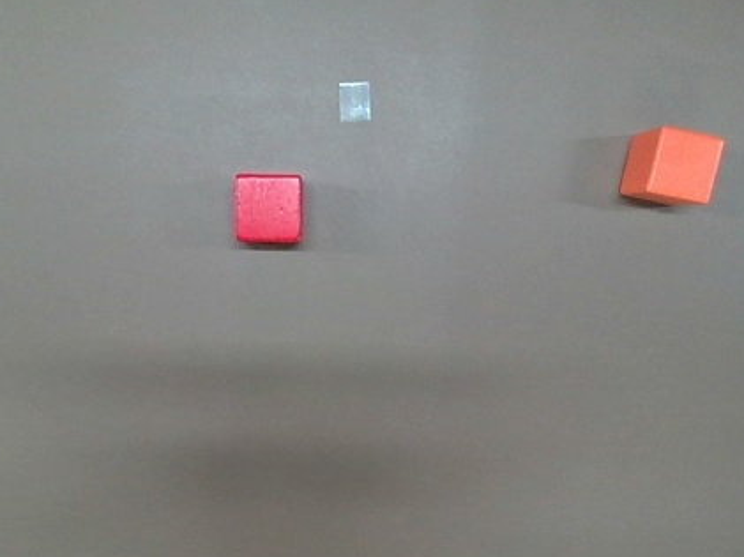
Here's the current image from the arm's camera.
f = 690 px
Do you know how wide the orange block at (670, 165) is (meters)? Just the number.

0.067

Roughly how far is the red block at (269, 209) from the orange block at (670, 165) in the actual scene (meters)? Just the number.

0.294

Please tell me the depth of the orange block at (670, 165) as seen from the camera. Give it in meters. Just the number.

0.496

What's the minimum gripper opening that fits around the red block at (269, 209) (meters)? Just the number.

0.050

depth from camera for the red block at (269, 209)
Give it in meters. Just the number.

0.498

